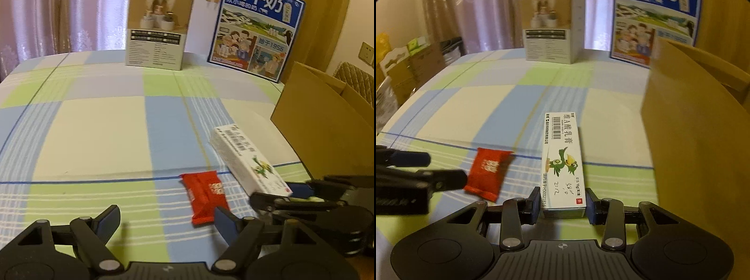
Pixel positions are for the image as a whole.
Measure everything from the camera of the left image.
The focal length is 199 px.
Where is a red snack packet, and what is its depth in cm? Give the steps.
Location: (205, 196)
Edges: (190, 200), (223, 192)
Span in pixels = √((223 - 190)² + (200 - 192)²) = 34 px
Physical span ≈ 3.6 cm
Distance from the camera = focal length × physical span / span in pixels = 199 × 3.6 / 34 = 21.1 cm
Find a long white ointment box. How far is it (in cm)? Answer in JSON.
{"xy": [249, 164], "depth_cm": 20.1}
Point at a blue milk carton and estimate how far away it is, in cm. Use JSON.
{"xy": [257, 34], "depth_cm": 40.9}
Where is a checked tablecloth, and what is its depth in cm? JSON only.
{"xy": [102, 140], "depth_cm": 24.6}
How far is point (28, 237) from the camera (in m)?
0.073
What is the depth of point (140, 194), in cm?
20.2
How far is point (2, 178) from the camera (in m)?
0.181
